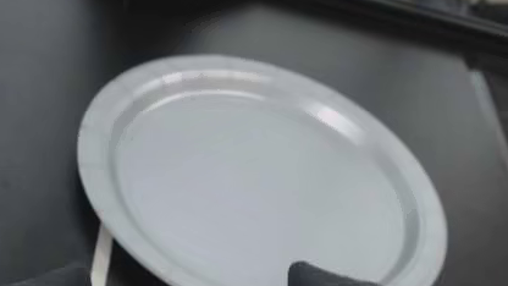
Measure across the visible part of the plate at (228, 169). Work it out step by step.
True span ≈ 25.7 cm
Edge pixels: (80, 133), (445, 254)
Span in the image = √((445 − 80)² + (254 − 133)²) = 385 px
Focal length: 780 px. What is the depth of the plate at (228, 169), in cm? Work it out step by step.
Distance = focal length × true span ÷ span in the image = 780 × 25.7 ÷ 385 = 52.1 cm
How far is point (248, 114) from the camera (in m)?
0.591
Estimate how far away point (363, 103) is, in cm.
64.3
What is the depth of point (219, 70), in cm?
60.2
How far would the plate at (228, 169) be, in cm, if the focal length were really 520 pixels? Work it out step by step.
Distance = focal length × true span ÷ span in the image = 520 × 25.7 ÷ 385 = 34.7 cm
